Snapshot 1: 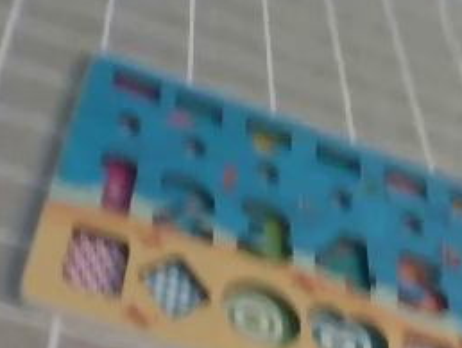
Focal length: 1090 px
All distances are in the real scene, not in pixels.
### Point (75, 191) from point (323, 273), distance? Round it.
11 cm

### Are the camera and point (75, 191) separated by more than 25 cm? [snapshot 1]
yes

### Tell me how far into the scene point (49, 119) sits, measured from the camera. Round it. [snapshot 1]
50 cm

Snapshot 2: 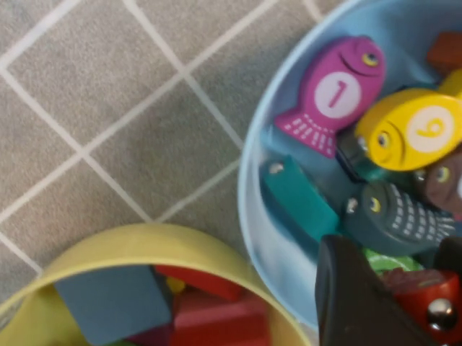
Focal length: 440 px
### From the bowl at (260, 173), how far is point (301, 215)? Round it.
2 cm

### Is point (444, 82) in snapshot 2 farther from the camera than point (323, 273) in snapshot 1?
no

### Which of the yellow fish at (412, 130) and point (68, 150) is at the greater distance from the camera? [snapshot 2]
point (68, 150)

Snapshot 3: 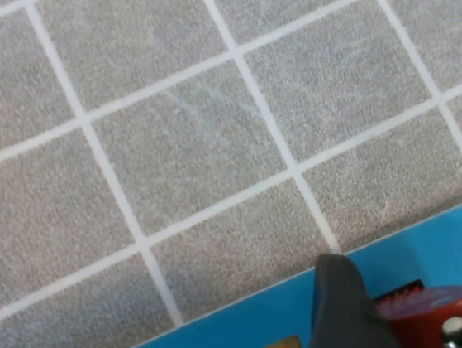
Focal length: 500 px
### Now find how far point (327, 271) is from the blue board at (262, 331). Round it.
4 cm

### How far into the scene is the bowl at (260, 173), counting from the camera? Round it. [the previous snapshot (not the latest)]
16 cm

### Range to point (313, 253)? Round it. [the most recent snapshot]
14 cm

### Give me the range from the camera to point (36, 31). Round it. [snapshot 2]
15 cm

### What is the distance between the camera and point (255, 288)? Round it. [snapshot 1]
46 cm

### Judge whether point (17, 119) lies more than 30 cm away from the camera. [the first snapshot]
yes

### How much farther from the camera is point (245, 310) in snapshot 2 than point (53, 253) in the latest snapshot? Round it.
4 cm

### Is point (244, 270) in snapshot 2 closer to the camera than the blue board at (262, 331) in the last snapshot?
no

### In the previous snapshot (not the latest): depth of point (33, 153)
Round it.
17 cm

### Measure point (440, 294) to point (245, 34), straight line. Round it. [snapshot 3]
9 cm

